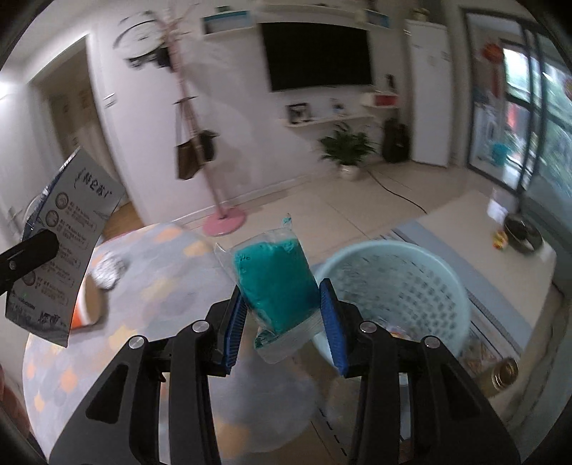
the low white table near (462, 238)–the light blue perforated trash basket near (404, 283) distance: 21.9 inches.
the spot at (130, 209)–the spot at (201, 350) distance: 127.7 inches.
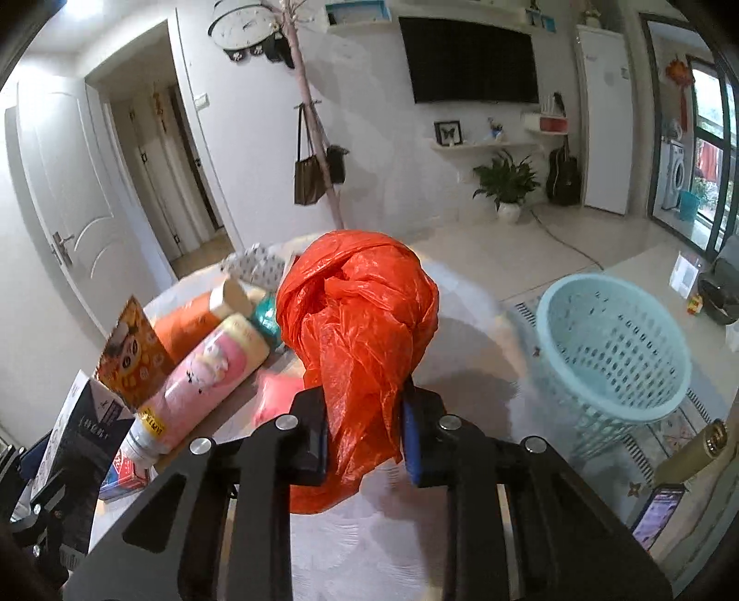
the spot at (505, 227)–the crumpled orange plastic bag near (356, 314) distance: 81.3 inches.
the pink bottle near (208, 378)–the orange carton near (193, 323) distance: 2.7 inches.
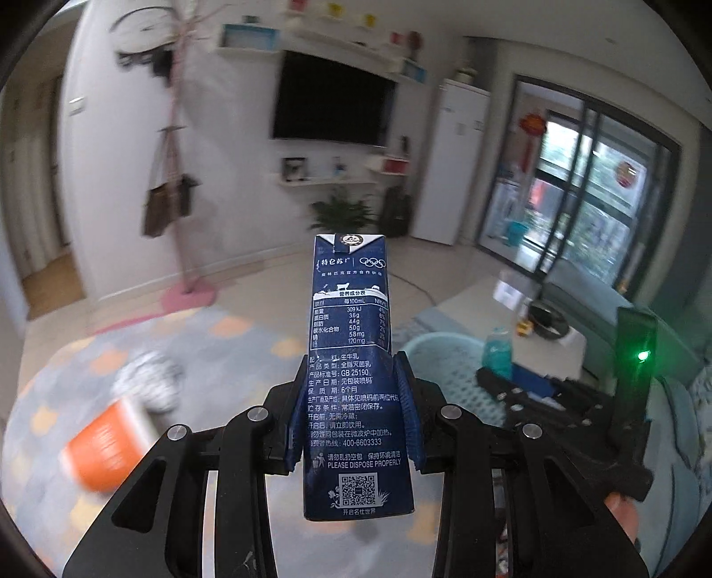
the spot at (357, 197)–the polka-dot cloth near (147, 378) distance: 90.1 inches.
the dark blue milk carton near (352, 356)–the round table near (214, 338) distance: 11.2 inches.
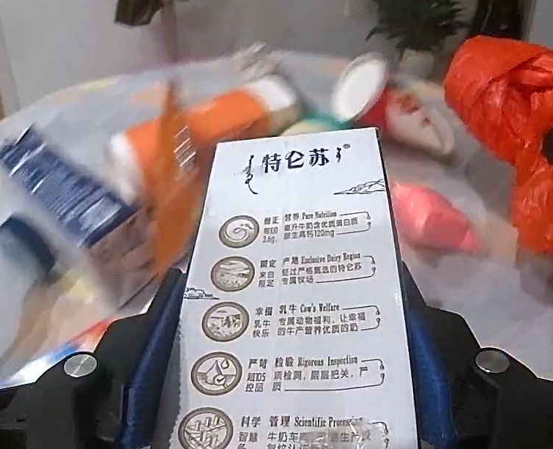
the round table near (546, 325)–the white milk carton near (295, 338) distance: 7.8 inches.
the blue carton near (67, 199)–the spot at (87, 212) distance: 0.7 inches.
